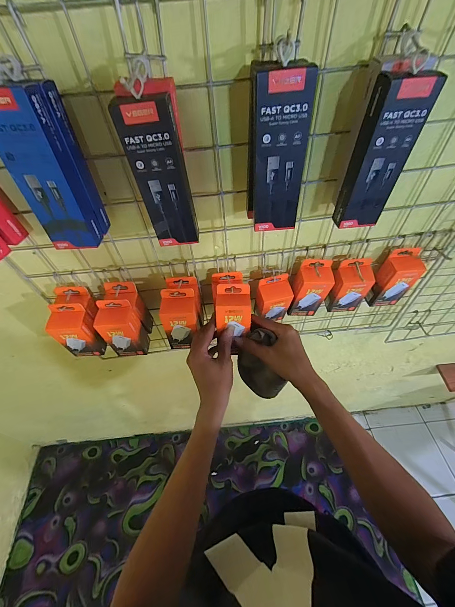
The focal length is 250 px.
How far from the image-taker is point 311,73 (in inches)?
8.24

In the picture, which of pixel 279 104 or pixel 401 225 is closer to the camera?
pixel 279 104

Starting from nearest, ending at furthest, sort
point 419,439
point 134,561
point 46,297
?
point 134,561
point 46,297
point 419,439

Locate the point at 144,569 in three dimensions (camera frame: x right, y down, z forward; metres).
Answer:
(-0.094, 0.303, 0.290)

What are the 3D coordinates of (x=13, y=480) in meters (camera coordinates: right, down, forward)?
(-0.891, 0.735, 1.059)

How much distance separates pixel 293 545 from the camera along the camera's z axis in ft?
1.052

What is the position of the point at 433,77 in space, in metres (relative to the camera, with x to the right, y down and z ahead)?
(0.180, -0.197, 0.222)

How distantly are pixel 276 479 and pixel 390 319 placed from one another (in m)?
0.947

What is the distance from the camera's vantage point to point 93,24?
0.225 metres

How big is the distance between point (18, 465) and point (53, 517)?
0.862 ft

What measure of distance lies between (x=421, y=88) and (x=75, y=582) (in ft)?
5.310

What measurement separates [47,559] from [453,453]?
185.4 centimetres

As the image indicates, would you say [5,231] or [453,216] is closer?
[5,231]

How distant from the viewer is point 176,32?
234 mm

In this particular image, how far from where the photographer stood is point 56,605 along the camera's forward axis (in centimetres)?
91.5

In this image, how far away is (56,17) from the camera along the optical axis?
0.221 metres

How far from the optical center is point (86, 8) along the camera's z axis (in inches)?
8.54

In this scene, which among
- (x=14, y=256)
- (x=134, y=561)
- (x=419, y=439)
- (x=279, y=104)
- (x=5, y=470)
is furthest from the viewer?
(x=419, y=439)

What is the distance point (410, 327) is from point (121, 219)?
26.58 inches

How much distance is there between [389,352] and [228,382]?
27.16 inches

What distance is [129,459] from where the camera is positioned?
3.990ft

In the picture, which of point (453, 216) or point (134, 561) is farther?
point (453, 216)

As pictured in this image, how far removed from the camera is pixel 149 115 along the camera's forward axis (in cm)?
22.1
